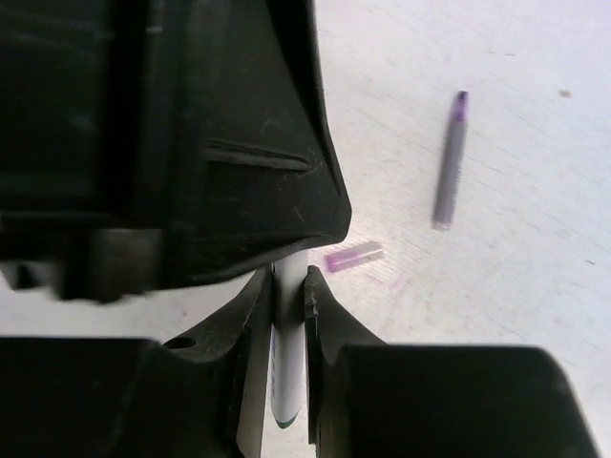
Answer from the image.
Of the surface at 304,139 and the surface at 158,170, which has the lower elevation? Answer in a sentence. The surface at 304,139 is lower.
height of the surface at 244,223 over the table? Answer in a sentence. It's 6.8 in up.
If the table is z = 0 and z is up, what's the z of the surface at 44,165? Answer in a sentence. Its height is 8.6 in.
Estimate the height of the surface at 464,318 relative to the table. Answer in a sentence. Its height is 0.0 in.
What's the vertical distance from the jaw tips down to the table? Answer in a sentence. I'd estimate 4.4 in.
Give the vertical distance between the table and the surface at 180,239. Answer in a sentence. Its height is 8.0 in.
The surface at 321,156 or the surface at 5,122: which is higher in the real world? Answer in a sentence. It's the surface at 5,122.
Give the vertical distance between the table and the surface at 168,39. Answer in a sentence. It's 8.4 in up.
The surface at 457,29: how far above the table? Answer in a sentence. Its height is 0.0 in.
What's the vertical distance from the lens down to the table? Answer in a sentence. It's 10.3 in up.
